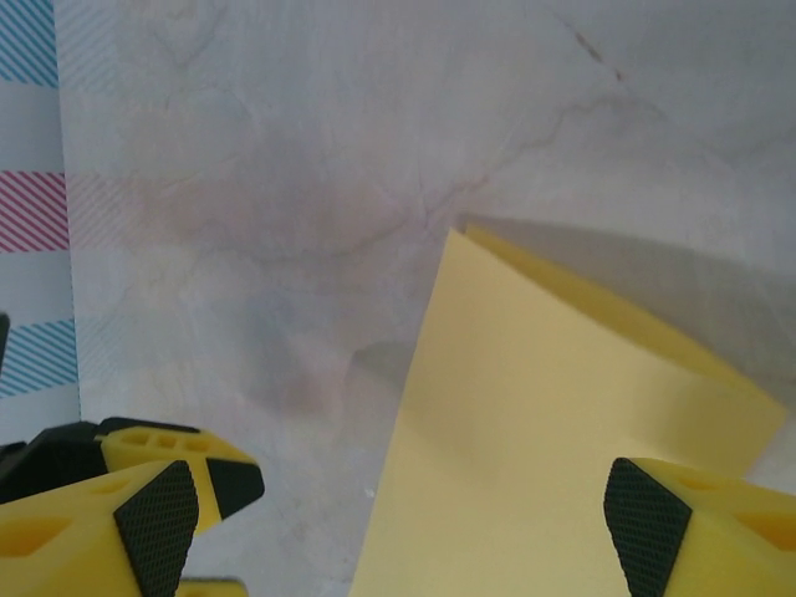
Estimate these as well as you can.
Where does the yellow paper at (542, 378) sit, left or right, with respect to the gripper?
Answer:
right
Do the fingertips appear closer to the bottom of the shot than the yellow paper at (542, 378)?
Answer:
yes
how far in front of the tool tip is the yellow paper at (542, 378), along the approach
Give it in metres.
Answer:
0.049
